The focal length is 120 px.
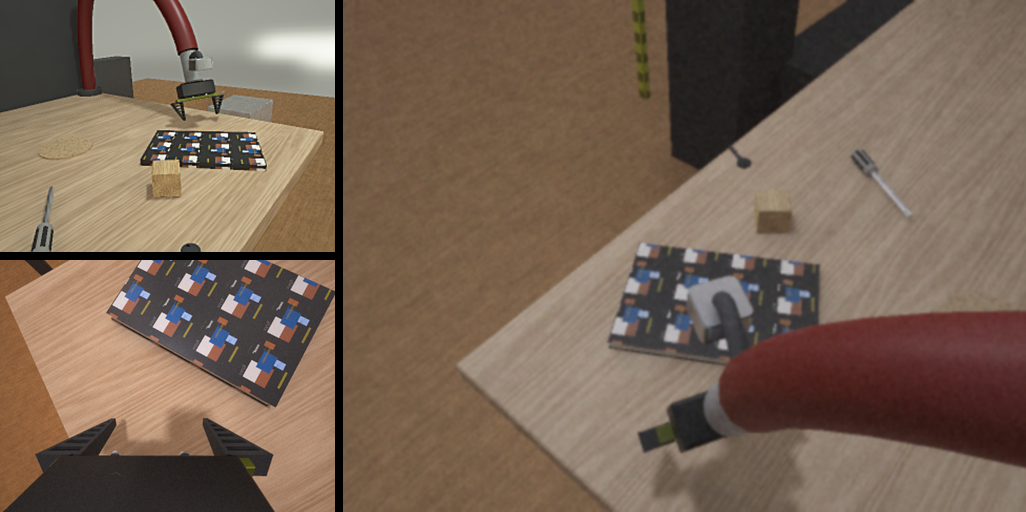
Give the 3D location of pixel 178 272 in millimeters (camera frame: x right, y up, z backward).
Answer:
(12, 126, -129)

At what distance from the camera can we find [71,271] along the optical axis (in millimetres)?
148

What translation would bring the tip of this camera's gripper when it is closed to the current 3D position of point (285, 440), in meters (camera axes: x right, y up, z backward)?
(0.128, -0.022, -0.011)

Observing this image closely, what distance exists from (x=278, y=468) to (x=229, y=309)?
169 millimetres

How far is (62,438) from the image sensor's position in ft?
3.482

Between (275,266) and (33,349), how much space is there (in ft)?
0.956

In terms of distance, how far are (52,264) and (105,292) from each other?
199.4 cm

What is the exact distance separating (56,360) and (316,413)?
292 millimetres

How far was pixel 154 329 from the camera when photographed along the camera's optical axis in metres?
0.124

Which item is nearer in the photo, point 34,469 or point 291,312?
point 291,312

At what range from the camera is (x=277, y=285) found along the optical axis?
0.401 feet

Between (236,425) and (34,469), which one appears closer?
(236,425)

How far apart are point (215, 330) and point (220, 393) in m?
0.068

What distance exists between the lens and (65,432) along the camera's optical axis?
106.5cm

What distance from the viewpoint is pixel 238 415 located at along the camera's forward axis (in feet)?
0.402

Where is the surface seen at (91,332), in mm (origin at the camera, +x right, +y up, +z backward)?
(-91, 64, -139)

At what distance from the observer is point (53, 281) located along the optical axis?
0.483ft

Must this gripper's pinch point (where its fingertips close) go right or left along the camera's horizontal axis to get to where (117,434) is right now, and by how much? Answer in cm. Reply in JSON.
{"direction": "left", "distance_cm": 4.6}

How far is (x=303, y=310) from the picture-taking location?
11.8cm

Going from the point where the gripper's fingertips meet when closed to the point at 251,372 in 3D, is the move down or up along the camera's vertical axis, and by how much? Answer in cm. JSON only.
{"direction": "up", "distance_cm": 4.7}

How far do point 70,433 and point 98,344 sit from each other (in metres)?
0.105

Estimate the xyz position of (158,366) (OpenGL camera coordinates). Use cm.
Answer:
(-1.0, 2.2, -13.1)

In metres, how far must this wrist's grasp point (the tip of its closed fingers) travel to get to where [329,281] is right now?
0.246

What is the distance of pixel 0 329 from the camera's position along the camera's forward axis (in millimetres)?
1193
